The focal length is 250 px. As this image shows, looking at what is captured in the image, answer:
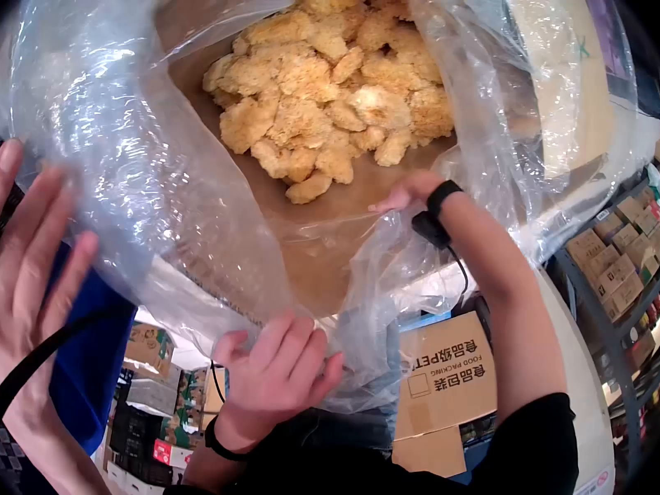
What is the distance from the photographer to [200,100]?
523mm

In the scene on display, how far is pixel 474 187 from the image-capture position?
0.338m

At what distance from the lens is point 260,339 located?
175mm

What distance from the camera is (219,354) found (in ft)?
0.555

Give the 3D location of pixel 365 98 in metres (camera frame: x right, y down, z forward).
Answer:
(0.084, -0.331, 0.489)

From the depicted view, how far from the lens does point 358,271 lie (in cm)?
39.3

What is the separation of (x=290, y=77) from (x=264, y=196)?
332 millimetres

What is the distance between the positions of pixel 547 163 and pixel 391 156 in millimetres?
384

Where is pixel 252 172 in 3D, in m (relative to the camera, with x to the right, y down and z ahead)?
(-0.215, -0.211, 0.662)

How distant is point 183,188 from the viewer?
0.121 m

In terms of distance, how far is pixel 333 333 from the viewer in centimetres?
36.1

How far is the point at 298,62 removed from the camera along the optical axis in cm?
42.7

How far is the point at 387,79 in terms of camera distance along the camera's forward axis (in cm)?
45.2

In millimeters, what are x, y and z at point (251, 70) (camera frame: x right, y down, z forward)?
(-161, -376, 419)

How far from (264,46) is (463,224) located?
19.63 inches
